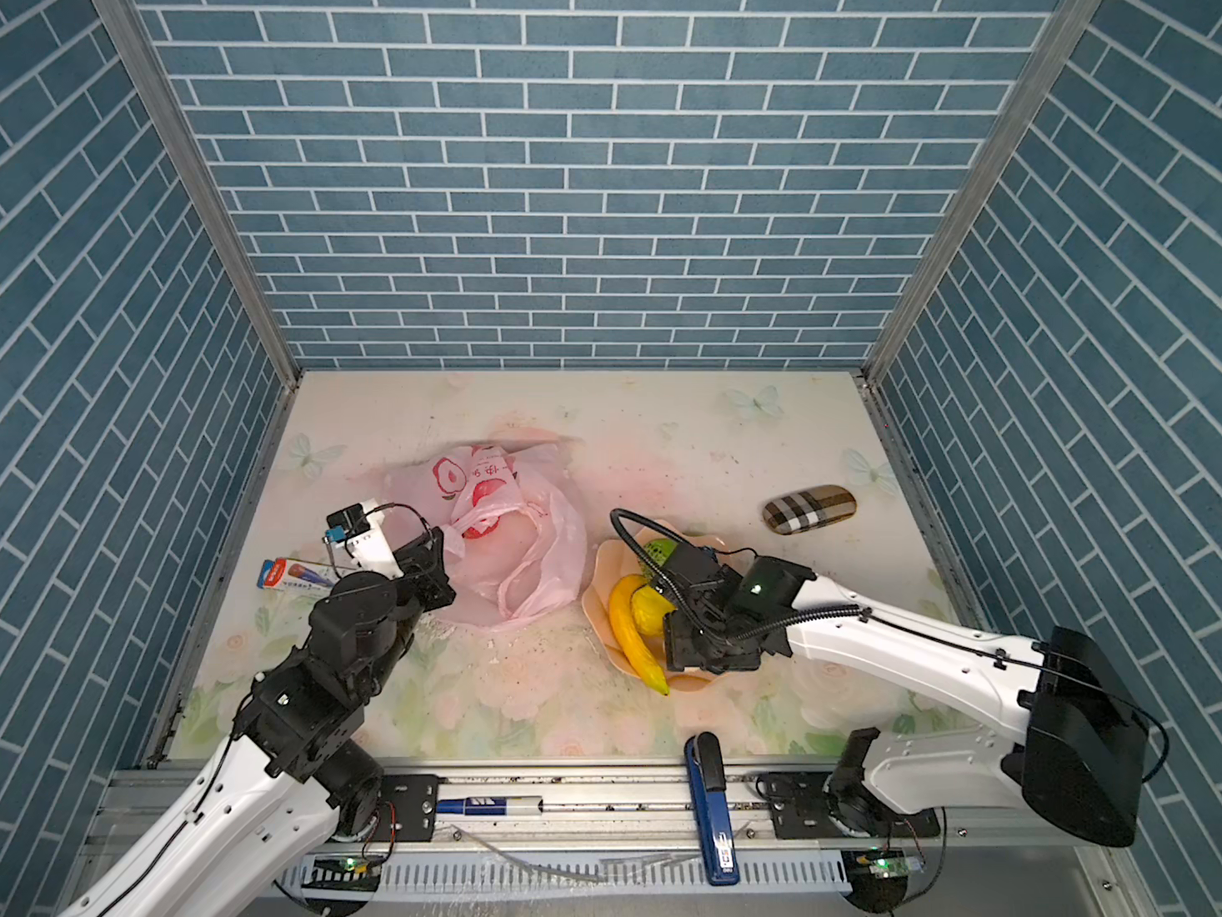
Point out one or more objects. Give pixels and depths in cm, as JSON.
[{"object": "blue stapler", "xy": [704, 749], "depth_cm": 76.4}, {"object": "pen refill box", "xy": [272, 572], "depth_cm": 94.2}]
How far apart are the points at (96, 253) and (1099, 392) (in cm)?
123.9
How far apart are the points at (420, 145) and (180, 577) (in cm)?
73.6
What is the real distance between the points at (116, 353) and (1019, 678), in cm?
99.9
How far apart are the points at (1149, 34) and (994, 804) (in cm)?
83.0
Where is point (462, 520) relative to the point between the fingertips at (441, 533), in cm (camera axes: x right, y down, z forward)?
0.7, 0.3, 11.7
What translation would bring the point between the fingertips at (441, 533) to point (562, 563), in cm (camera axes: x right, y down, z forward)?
14.7, 6.0, 10.6
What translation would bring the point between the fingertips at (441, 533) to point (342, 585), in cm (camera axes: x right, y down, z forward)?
-5.0, 1.2, -19.7
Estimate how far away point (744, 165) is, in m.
0.944
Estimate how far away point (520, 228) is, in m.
1.023
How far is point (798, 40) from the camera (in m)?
0.809
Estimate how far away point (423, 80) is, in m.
0.845
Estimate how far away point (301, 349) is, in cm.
123.4
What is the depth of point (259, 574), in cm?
95.2
